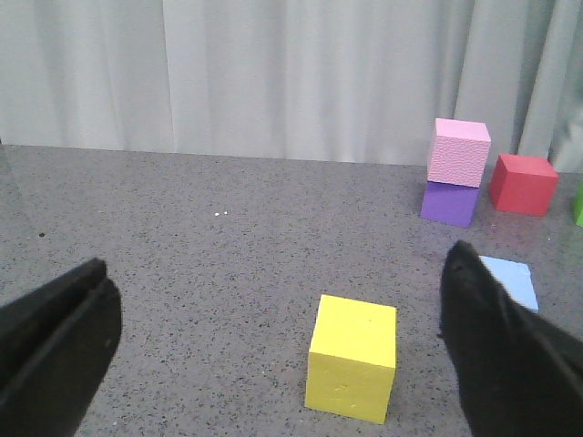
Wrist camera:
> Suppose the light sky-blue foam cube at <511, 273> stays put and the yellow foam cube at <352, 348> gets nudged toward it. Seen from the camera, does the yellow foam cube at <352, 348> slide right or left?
Right.
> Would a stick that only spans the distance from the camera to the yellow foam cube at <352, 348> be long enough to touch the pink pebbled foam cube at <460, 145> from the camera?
No.
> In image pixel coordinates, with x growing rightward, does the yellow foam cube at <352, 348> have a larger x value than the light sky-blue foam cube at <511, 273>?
No.
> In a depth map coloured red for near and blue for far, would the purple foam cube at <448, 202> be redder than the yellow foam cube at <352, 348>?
No.
